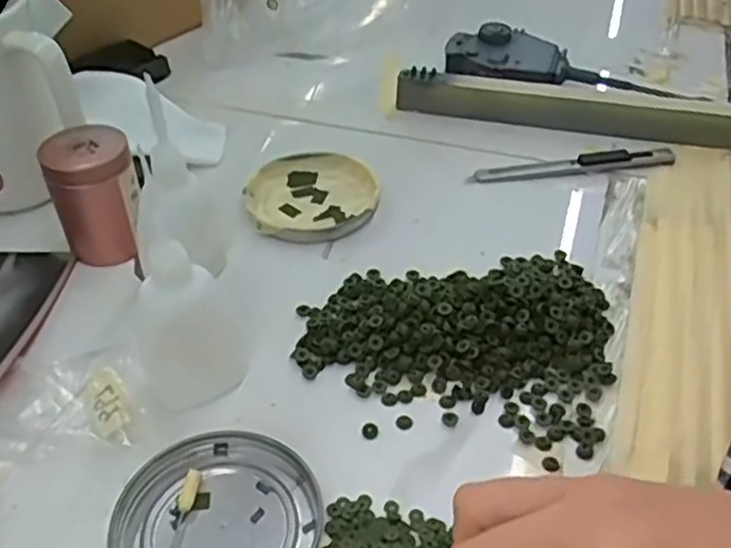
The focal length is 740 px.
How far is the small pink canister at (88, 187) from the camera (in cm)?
40.2
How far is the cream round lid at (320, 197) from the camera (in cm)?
45.3
